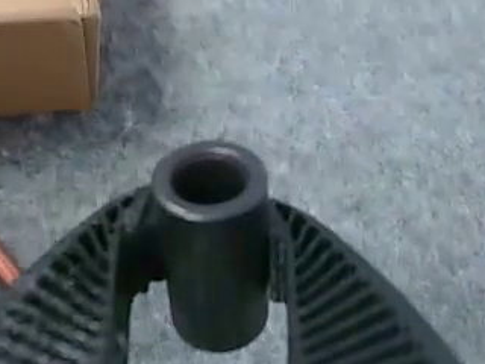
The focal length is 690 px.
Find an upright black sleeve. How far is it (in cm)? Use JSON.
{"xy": [211, 238], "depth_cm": 11.4}
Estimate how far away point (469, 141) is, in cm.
35.0
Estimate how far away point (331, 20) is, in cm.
39.7
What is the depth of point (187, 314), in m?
0.129
